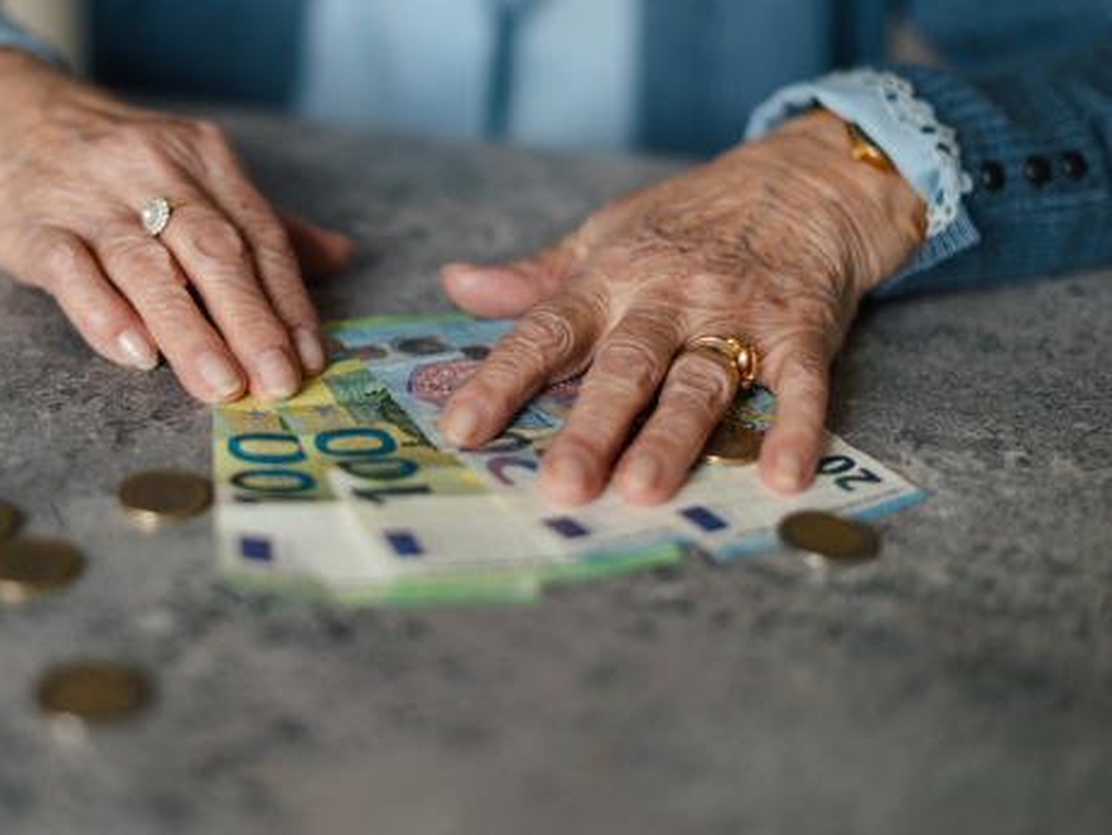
Could you estimate how far the gold coin @ x=92, y=691 is from the camera?
1: 119 mm 2: 547 mm 3: 256 mm
3: 256 mm
wondering how long the gold coin @ x=92, y=691 is
Use millimeters.
22 mm
